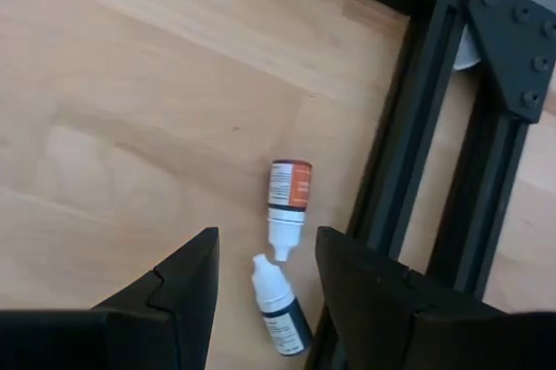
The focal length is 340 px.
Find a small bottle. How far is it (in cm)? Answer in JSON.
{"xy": [275, 297], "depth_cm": 16.6}
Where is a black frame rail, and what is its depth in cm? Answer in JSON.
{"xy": [517, 28], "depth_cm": 18.0}
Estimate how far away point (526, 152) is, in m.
0.201
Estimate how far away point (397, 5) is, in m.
0.185
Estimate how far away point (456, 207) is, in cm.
18.7
